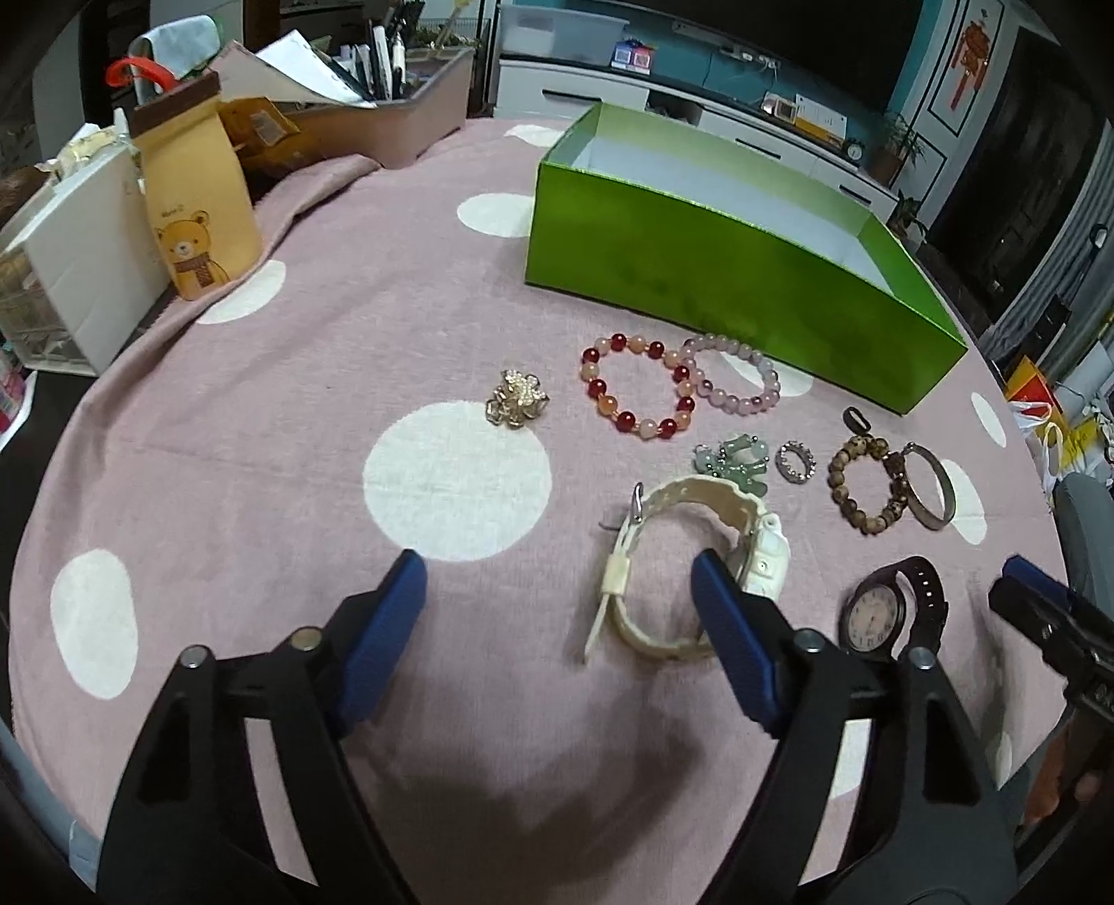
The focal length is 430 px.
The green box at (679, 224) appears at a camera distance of 17.9 cm.
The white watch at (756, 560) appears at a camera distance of 11.5 cm.
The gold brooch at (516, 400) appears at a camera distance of 16.9 cm.
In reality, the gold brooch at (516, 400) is 2.2 cm wide.
